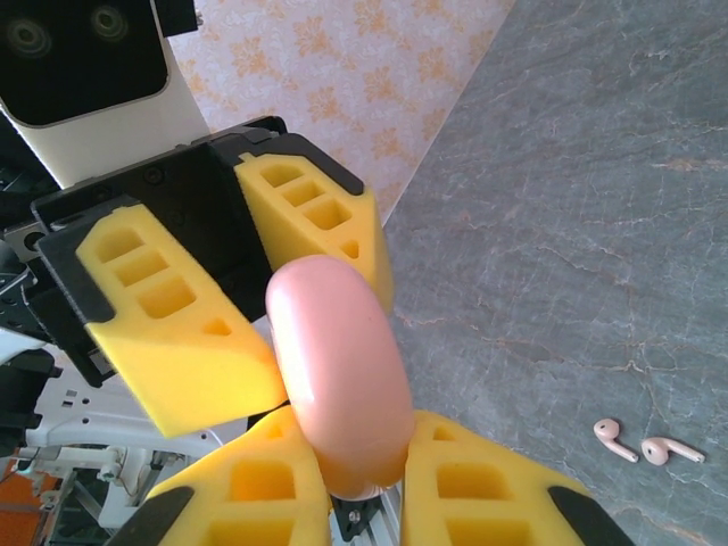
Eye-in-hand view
For horizontal centring in the photo, must the tiny pink earbud near (607, 427) travel left or right? Answer: Left
which vertical way in the frame should the gripper move to stay clear of the pale pink earbud near (655, 448)? Answer: Up
The tiny pink earbud near (607, 427) needs to end up where the pale pink earbud near (655, 448) is; how far left/right, up/down and forward/back should it go by the camera's axes? Report lengths in centimetres. Answer: Right 1.4 cm, down 0.3 cm, back 3.1 cm
